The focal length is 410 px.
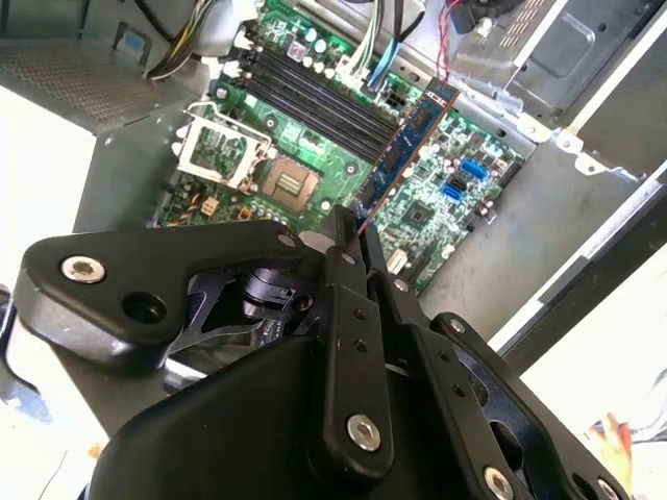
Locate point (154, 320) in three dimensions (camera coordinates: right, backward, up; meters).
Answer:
(-0.031, -0.071, -0.012)

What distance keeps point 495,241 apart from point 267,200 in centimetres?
19.4

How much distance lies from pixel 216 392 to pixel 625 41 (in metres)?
0.375

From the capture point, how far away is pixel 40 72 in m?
0.225

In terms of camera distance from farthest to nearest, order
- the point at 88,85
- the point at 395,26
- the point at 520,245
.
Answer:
the point at 520,245 > the point at 395,26 > the point at 88,85

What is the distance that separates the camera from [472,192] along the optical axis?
13.74 inches

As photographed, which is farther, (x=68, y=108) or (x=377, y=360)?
(x=68, y=108)

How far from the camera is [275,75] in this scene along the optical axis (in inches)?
12.17

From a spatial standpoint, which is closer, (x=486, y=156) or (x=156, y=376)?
(x=156, y=376)

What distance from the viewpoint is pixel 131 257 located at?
78 millimetres

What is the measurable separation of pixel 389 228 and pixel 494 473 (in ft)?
1.017

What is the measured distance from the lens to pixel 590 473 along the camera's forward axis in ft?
0.266

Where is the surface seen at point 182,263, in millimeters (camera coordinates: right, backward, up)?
(-30, -84, -3)

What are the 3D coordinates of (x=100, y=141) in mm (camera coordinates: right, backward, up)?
(-117, -207, 55)

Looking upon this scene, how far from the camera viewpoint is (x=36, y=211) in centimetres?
22.1

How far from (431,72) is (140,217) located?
0.262 m

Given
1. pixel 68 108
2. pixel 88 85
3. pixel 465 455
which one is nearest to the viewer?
pixel 465 455

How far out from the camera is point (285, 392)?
0.238 ft

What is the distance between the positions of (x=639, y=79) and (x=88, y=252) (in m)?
0.326

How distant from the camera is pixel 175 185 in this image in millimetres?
370

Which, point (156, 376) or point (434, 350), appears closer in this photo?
point (156, 376)

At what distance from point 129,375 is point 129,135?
210 millimetres

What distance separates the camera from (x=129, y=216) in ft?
1.024
